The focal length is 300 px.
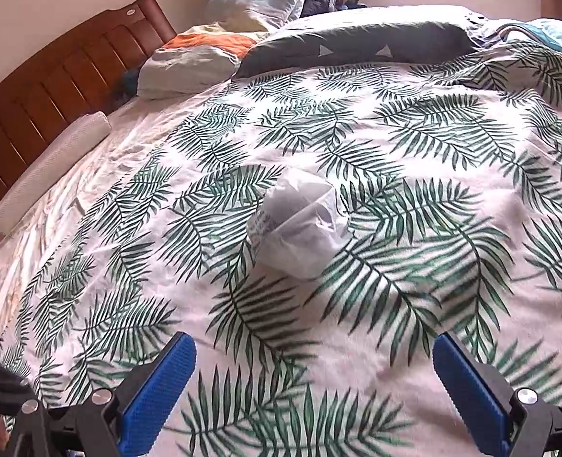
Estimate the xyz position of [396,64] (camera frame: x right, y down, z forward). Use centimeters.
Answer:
(22.9, -35.0, 51.4)

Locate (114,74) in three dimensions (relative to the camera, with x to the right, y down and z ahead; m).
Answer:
(-0.880, -0.807, 1.203)

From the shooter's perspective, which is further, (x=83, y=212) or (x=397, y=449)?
(x=83, y=212)

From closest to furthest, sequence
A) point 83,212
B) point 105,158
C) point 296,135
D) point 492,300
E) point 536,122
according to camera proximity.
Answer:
point 492,300 < point 536,122 < point 296,135 < point 83,212 < point 105,158

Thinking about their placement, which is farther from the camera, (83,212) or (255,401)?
(83,212)

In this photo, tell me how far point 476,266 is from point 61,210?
2.741 ft

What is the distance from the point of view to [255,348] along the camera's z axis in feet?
0.668

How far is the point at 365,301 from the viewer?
7.77 inches

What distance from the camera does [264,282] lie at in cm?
24.3

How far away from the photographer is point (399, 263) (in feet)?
0.679

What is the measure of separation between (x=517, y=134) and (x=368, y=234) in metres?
0.231

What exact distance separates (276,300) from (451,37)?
0.594 m

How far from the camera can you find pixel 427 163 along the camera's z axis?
0.272 meters

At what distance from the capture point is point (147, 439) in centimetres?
6.6

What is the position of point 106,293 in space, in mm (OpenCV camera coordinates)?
(-214, 74, 309)

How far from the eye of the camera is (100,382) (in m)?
0.224

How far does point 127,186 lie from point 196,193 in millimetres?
219

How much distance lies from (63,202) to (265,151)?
0.619m

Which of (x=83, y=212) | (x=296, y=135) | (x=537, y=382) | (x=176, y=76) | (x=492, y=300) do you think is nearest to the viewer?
(x=537, y=382)

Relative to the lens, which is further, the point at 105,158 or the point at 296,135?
the point at 105,158

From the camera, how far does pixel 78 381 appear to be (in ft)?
0.764

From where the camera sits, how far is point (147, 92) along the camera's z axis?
0.972 metres

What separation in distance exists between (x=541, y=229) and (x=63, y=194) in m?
0.996
